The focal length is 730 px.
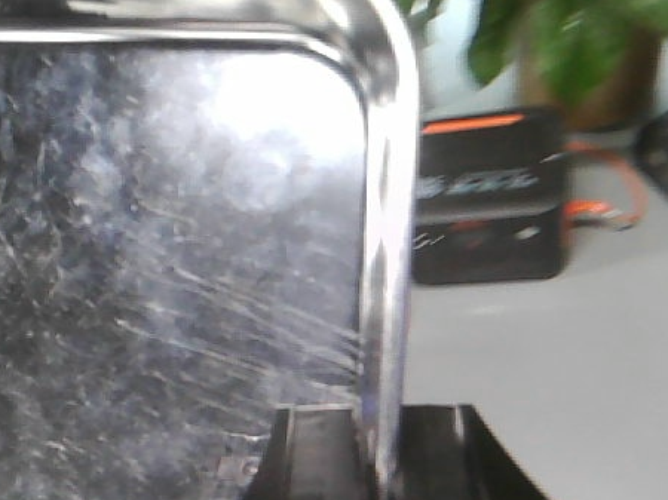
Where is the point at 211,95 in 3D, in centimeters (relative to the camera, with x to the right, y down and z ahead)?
(-2.7, -3.5, 16.5)

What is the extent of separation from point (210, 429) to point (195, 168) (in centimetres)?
5.8

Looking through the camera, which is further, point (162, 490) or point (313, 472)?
point (162, 490)

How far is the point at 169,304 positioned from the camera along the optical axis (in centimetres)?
16.5

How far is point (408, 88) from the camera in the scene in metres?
0.138

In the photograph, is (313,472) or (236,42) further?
(236,42)

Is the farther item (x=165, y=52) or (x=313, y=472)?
(x=165, y=52)

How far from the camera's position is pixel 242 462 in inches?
6.53

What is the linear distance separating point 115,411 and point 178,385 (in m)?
0.016

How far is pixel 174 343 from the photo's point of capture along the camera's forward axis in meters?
0.165

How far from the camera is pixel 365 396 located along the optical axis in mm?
113

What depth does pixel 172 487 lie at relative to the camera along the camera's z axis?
0.164 m

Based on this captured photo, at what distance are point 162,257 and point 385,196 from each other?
0.054m

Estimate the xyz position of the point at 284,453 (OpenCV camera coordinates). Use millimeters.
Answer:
(-7, 28, 101)

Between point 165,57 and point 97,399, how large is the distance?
0.261ft

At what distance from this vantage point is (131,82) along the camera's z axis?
171 mm

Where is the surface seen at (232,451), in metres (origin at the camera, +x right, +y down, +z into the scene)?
(-0.023, 0.045, 0.165)

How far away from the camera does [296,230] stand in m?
0.159

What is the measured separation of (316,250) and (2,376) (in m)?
0.080

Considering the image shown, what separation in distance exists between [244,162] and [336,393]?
55 millimetres

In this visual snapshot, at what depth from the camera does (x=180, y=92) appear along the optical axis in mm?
167
